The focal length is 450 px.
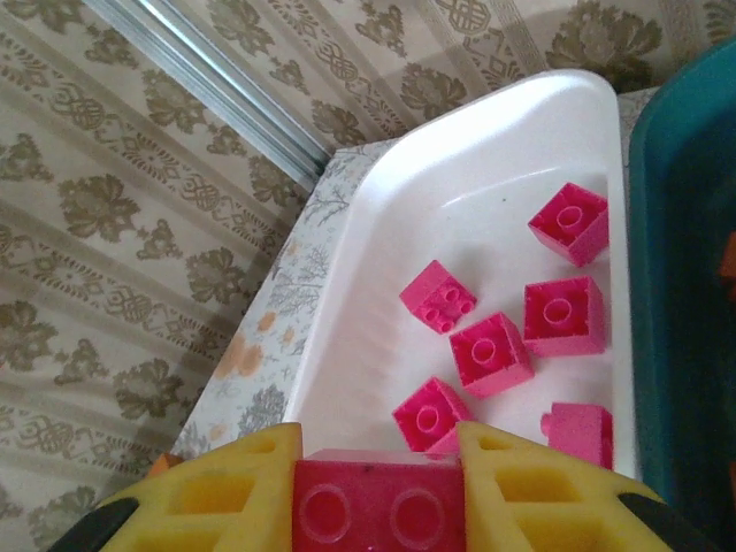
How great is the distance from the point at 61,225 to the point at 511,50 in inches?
16.54

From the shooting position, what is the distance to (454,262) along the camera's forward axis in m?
0.297

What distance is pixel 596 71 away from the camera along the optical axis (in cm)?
29.7

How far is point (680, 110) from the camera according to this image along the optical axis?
0.600 ft

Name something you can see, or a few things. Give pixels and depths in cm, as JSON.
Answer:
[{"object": "white container", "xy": [380, 289], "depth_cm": 29.4}, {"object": "magenta pink lego", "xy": [374, 511], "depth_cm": 7.3}]

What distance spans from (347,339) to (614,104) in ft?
0.592

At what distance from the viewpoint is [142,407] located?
47.9 cm

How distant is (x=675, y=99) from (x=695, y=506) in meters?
0.151

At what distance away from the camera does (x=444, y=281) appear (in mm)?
254

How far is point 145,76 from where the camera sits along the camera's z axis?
1.480ft

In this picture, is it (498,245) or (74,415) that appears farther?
(74,415)

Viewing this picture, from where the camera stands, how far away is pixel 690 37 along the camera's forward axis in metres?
0.251

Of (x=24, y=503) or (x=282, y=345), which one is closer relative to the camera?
(x=282, y=345)

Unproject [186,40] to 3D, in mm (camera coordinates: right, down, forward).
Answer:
(-186, -237, 448)

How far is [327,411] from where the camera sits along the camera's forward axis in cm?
24.5

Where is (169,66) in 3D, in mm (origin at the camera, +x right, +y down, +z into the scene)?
(-208, -216, 459)

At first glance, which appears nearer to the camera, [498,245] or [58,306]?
[498,245]

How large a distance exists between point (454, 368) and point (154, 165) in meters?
0.385
